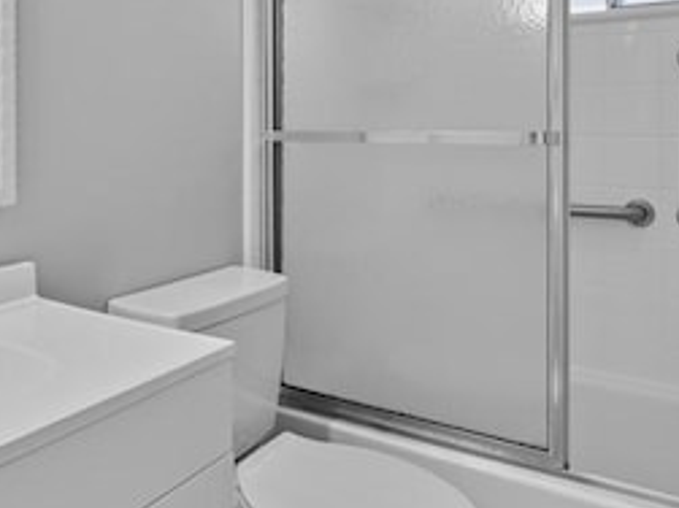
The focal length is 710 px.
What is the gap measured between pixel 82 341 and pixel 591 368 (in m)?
1.89

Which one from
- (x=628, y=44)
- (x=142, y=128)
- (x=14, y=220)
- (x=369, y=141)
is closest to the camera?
(x=14, y=220)

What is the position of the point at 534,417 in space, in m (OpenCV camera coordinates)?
(0.43, 0.36, 1.80)

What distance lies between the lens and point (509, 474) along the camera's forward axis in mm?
1775

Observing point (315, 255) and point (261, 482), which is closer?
point (261, 482)

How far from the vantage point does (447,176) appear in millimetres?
1809

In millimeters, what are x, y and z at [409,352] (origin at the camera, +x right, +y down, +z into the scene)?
(167, 237, 1941)

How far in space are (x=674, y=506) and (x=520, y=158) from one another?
771 millimetres

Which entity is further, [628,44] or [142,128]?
[628,44]

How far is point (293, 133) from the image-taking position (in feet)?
6.43

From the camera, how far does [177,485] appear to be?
1.05 metres

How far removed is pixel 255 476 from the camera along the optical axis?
1.62 meters

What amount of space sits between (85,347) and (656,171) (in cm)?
191

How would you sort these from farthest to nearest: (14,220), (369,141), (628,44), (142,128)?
(628,44), (369,141), (142,128), (14,220)

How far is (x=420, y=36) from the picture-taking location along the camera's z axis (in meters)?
1.77

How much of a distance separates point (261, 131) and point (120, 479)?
122cm

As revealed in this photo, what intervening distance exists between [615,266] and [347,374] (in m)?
1.02

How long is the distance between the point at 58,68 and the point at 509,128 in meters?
1.02

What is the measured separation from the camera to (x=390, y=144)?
186cm

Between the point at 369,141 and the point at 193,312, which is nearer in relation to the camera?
the point at 193,312

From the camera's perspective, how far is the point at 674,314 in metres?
2.39

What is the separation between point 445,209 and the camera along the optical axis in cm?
183

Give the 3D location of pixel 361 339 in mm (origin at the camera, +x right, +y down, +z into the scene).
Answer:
(44, 211, 1997)
